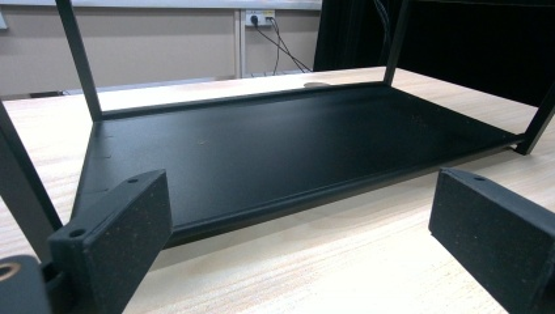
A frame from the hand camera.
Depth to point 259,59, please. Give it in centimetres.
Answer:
158.6 centimetres
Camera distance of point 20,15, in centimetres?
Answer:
111.5 centimetres
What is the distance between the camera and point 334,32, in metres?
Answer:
1.405 metres
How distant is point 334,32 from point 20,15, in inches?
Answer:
52.3 inches
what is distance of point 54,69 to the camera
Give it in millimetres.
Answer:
1236 millimetres
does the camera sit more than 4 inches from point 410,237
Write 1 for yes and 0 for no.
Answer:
1
